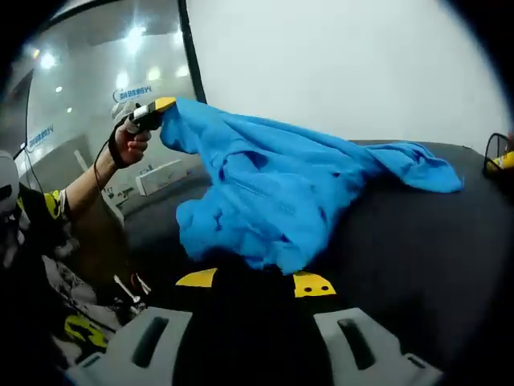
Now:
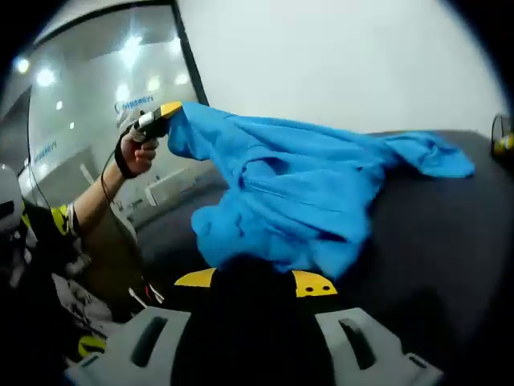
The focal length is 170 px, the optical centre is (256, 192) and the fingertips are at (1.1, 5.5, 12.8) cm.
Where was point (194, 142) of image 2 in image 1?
[184, 135]
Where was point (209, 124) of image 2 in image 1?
[199, 119]
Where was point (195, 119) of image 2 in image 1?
[187, 114]
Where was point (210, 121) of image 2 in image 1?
[201, 116]
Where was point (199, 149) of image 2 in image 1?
[188, 143]
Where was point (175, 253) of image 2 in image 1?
[159, 242]
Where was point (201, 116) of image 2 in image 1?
[192, 111]
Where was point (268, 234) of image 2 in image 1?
[243, 231]
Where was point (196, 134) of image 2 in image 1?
[185, 127]
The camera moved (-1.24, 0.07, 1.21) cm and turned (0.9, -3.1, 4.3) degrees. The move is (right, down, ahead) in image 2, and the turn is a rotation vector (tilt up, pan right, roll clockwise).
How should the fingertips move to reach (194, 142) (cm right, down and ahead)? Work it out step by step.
Same point in image 1: (184, 135)
Lens distortion: small
Corrected for the turn = (184, 135) rotated by (-0.9, 3.1, -4.3) degrees = (191, 144)
Shift in x = 191 − 194 = -3 px, too small to triangulate
Estimated depth ≈ 28.3 cm
Right of the camera ≈ -11.0 cm
Down from the camera ≈ -9.0 cm
Offset = (right, down, depth) − fingertips = (-11.0, -9.0, 28.3) − (1.1, 5.5, 12.8) = (-12.1, -14.5, 15.5) cm
Between the fingers? no
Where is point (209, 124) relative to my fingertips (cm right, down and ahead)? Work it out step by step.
Same point in image 1: (199, 119)
Lens distortion: too large to triangulate
Estimated depth ≈ 23.9 cm
Right of the camera ≈ -7.2 cm
Down from the camera ≈ -10.5 cm
Offset = (right, down, depth) − fingertips = (-7.2, -10.5, 23.9) − (1.1, 5.5, 12.8) = (-8.3, -16.0, 11.1) cm
Between the fingers? no
